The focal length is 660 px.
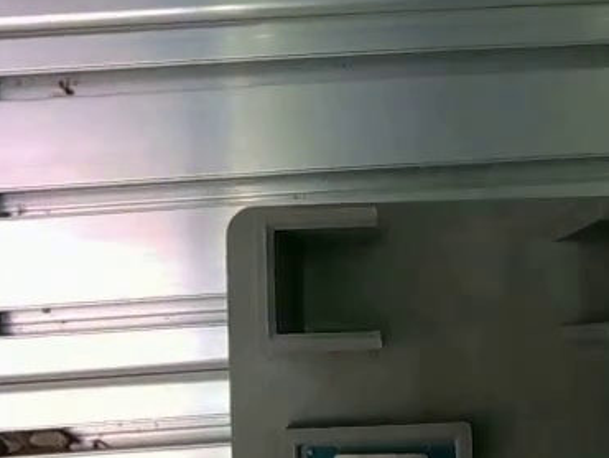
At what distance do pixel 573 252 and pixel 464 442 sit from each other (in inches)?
2.85

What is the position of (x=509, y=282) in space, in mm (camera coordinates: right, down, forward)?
(67, 17, 209)

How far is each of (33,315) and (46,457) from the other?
0.048 meters

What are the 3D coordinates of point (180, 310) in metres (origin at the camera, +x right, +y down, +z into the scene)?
(-0.041, 0.028, 0.223)

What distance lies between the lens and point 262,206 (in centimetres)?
22.8

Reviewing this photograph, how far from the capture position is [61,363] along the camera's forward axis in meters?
0.223

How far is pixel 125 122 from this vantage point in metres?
0.234

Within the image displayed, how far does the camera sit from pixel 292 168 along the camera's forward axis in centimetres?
22.8

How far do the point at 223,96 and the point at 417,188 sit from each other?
7.4cm

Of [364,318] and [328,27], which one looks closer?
[364,318]

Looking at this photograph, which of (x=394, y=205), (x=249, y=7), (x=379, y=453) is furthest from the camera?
(x=249, y=7)

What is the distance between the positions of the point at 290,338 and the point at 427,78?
4.29 inches

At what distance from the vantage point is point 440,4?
23.4 cm

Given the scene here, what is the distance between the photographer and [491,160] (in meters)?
0.223

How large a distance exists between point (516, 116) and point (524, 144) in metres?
0.010

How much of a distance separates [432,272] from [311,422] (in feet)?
0.205

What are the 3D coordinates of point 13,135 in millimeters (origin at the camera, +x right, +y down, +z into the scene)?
(-98, -31, 236)

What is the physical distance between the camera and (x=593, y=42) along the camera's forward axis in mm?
227

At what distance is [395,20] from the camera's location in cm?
23.4

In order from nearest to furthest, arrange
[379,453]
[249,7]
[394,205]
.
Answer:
1. [379,453]
2. [394,205]
3. [249,7]

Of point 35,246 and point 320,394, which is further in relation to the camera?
point 35,246

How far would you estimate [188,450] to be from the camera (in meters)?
0.214

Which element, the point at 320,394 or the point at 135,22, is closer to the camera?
the point at 320,394
